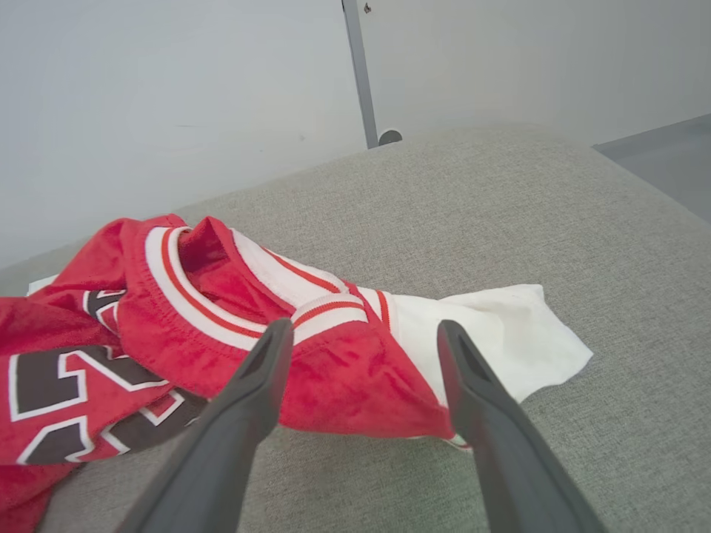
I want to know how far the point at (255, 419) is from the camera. 0.079 m.
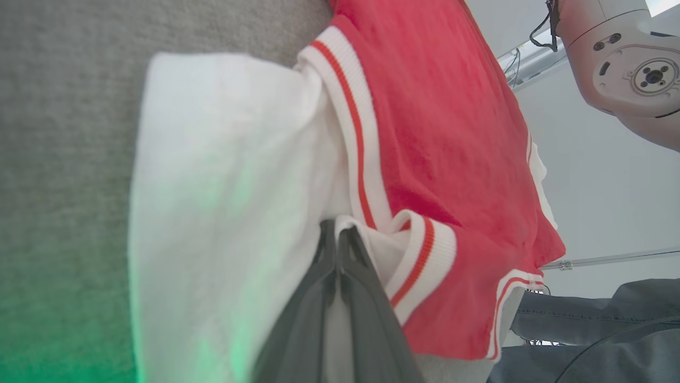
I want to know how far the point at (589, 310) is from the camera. 0.720 m.
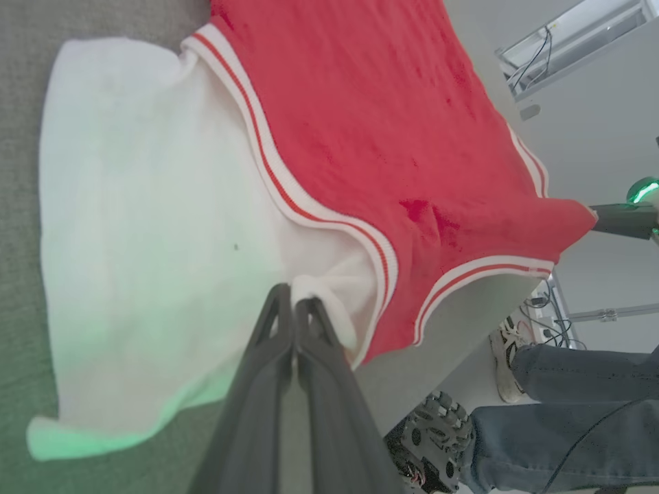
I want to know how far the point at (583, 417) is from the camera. 0.609 m.
